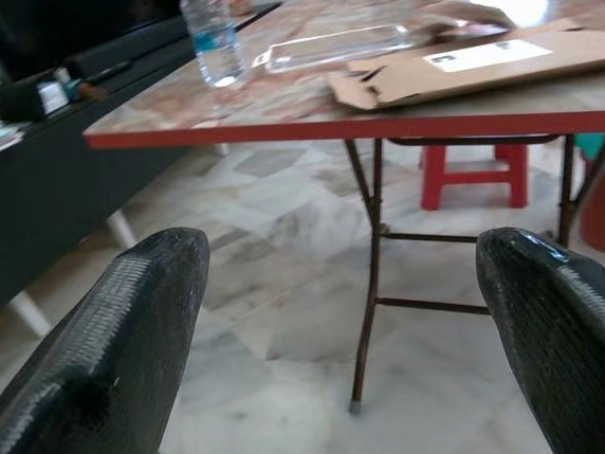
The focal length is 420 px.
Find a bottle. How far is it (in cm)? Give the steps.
Pixel: (205, 7)
Edges: (189, 29), (229, 17)
Size in pixels = √((229 − 189)² + (29 − 17)²) = 42 px
True size ≈ 4.8 cm
Depth = focal length × true size / size in pixels = 420 × 4.8 / 42 = 48.0 cm
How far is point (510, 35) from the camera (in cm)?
45.1
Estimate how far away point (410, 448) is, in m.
0.791
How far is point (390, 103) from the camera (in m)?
0.364
